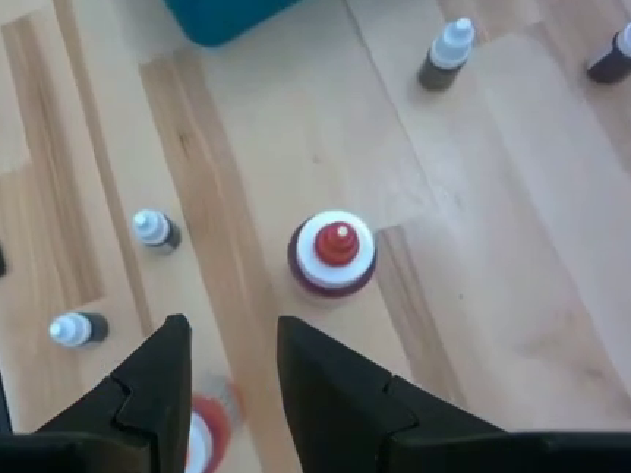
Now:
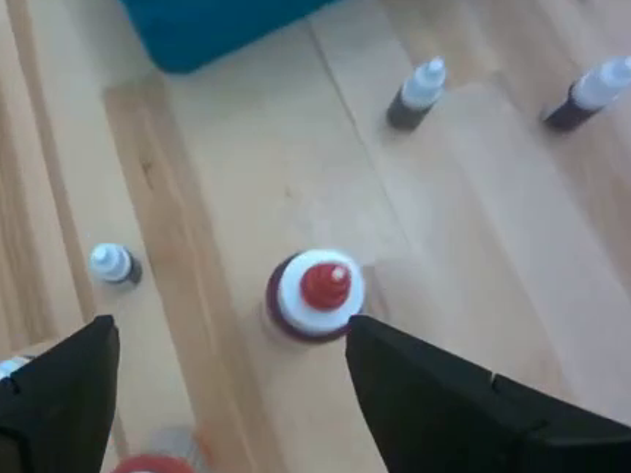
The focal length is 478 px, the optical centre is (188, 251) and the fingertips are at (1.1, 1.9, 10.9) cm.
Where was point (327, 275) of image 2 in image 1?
[334, 236]
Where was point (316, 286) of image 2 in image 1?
[327, 246]
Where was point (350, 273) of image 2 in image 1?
[357, 233]
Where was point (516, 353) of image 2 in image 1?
[536, 307]
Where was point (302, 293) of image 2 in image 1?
[316, 252]
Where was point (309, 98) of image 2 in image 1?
[338, 63]
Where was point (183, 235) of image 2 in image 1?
[218, 200]
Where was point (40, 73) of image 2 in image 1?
[83, 53]
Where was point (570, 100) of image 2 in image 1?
[615, 49]
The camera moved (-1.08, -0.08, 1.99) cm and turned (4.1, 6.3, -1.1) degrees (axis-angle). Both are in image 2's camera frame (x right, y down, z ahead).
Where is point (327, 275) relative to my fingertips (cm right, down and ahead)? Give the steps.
In image 1: (334, 236)
Lens distortion: small
Corrected for the turn = (334, 236) rotated by (-4.1, -6.3, 1.1) degrees = (278, 272)
Disparity in x = 278 − 327 = -49 px
Pixels from centre = 278 − 188 = 90 px
Depth = (focal length × move right − pixels from centre × move ahead) ÷ disparity = (478 × (-1.08) − 90 × 1.99) ÷ (-49) = (-516.24 − 179.1) ÷ (-49) = -695.34 ÷ (-49) = 14.2 cm
Right of the camera = (x − centre x) × depth ÷ focal length = (327 − 188) × 14.2 ÷ 478 = 4.1 cm
Down from the camera = (y − centre y) × depth ÷ focal length = (275 − 251) × 14.2 ÷ 478 = 0.7 cm
Offset = (right, down, depth) − fingertips = (4.1, 0.7, 14.2) − (1.1, 1.9, 10.9) = (3.0, -1.2, 3.3) cm
Between the fingers? no
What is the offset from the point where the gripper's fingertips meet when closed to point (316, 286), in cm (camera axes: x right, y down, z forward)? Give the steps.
In image 1: (327, 246)
Lens distortion: small
Corrected for the turn = (327, 246) rotated by (-4.1, -6.3, 1.1) degrees = (271, 282)
Disparity in x = 271 − 316 = -45 px
Pixels from centre = 271 − 188 = 83 px
Depth = (focal length × move right − pixels from centre × move ahead) ÷ disparity = (478 × (-1.08) − 83 × 1.99) ÷ (-45) = (-516.24 − 165.17) ÷ (-45) = -681.41 ÷ (-45) = 15.1 cm
Right of the camera = (x − centre x) × depth ÷ focal length = (316 − 188) × 15.1 ÷ 478 = 4.0 cm
Down from the camera = (y − centre y) × depth ÷ focal length = (286 − 251) × 15.1 ÷ 478 = 1.1 cm
Offset = (right, down, depth) − fingertips = (4.0, 1.1, 15.1) − (1.1, 1.9, 10.9) = (2.9, -0.8, 4.2) cm
Between the fingers? no
